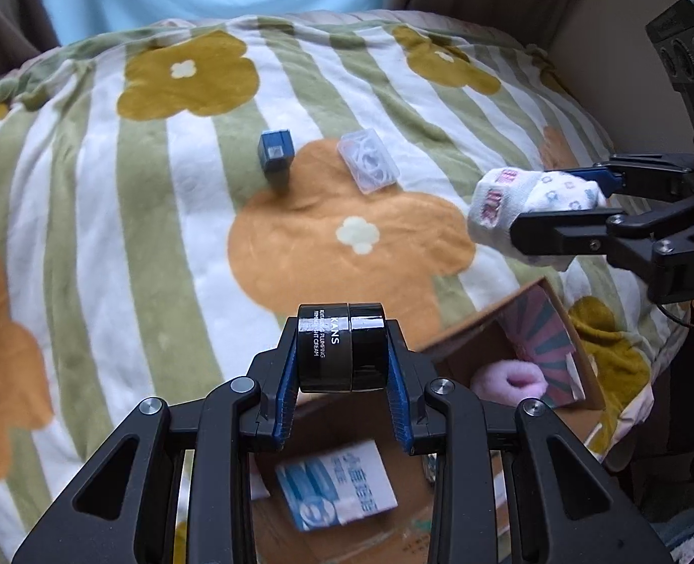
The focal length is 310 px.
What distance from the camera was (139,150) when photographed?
30.0cm

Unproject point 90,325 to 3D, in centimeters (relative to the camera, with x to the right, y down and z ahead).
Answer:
(-26.7, 5.4, 24.2)

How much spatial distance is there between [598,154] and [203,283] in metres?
0.949

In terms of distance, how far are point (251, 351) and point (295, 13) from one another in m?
0.844

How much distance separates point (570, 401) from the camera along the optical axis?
24.9 cm

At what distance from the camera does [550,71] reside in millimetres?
687

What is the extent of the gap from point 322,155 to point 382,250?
0.150 meters

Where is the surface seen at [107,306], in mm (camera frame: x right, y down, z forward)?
(-250, 33, 254)

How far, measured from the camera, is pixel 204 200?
0.327 m

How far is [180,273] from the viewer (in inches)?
11.52

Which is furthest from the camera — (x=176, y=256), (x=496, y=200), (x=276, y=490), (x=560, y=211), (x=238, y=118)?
(x=238, y=118)

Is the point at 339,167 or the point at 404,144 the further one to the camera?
the point at 404,144

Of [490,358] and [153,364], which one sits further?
[490,358]

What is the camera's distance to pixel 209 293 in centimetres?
29.2

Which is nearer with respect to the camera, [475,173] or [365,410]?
[365,410]

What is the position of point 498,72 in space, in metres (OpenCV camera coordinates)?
(0.413, -0.544, 0.617)

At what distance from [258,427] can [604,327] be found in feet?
1.694

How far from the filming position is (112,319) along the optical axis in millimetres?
253

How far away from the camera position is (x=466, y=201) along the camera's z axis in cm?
38.8

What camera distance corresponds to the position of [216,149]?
13.28 inches

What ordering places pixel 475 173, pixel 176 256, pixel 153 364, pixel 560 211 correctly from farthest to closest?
pixel 475 173 > pixel 176 256 > pixel 153 364 > pixel 560 211

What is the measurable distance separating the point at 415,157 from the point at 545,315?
278 millimetres

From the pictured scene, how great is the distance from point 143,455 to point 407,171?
41.4 cm
